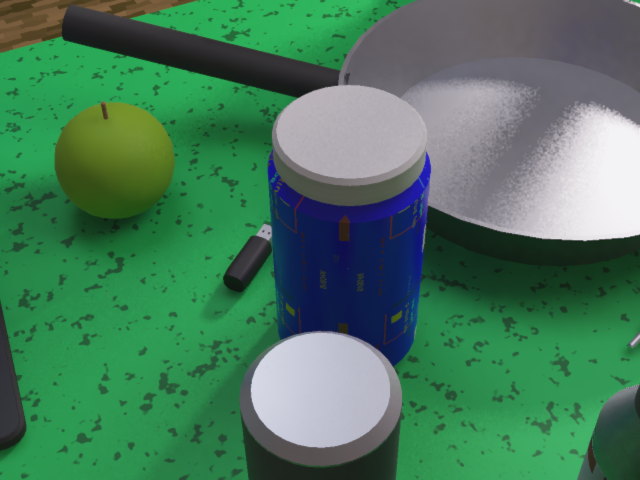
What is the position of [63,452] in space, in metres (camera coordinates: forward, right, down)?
(0.455, -0.119, 0.099)

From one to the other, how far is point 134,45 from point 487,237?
0.238m

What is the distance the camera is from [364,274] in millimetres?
421

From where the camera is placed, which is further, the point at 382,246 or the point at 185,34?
the point at 185,34

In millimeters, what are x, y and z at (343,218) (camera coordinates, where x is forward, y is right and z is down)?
(398, 10, -9)

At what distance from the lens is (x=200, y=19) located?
2.317ft

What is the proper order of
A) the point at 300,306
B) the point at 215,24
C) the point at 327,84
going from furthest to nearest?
the point at 215,24 → the point at 327,84 → the point at 300,306

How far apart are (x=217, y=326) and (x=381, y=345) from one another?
0.094m

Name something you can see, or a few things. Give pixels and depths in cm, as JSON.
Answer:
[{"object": "jar", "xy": [349, 216], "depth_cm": 39.8}]

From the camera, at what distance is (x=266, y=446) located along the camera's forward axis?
0.305m

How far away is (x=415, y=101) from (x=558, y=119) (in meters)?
0.091

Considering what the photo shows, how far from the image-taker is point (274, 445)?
304mm

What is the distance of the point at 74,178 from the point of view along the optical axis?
1.726ft

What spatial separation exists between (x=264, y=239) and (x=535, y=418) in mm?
171

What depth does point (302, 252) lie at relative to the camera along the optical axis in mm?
420

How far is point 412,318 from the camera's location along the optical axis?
471 mm

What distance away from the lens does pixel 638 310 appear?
511mm

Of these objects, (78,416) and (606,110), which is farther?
(606,110)
